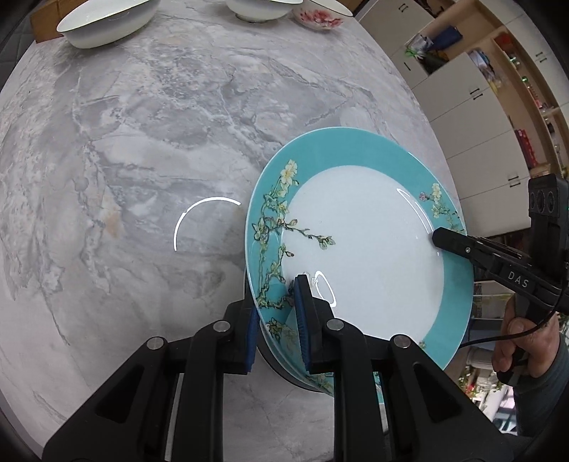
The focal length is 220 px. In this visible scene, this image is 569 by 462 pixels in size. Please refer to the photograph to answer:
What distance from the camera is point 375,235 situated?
0.530 ft

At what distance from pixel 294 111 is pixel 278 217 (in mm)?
129

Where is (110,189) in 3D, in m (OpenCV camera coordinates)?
(-0.126, -0.028, 0.128)

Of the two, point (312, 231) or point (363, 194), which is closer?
point (312, 231)

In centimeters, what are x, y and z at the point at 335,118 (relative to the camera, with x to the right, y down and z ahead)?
(6.4, -12.2, 21.7)

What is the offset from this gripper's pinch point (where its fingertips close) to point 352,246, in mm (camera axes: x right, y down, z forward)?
(55, -21, 23)

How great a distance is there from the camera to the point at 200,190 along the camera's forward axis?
15.3 cm

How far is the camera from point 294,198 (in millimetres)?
146

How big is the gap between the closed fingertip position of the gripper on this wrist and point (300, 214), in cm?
4.8

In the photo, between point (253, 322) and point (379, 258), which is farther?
point (379, 258)

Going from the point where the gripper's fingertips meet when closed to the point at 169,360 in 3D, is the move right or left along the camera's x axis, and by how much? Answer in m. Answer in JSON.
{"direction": "left", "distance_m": 0.039}

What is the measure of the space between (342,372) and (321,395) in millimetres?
150

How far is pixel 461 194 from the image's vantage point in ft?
5.322

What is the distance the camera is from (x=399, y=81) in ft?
1.044

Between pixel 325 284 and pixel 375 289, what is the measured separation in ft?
0.154

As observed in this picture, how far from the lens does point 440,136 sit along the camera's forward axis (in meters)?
1.669

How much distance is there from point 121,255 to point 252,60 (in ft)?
0.771

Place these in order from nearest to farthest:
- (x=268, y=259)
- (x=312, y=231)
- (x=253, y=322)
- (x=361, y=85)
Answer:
1. (x=253, y=322)
2. (x=268, y=259)
3. (x=312, y=231)
4. (x=361, y=85)

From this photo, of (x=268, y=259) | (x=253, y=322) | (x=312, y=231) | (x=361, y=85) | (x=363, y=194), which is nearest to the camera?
(x=253, y=322)

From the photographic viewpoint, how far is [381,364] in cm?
6.3

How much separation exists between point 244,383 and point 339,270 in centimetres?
11.3

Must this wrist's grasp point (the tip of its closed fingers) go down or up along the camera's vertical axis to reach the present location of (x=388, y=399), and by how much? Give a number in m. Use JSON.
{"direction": "down", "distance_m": 0.025}

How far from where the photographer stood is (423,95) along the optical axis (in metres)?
1.643

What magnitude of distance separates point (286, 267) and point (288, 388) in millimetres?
111

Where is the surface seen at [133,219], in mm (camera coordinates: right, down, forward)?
(-103, -6, 132)

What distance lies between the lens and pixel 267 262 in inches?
4.64

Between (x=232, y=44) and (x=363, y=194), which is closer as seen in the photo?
(x=363, y=194)
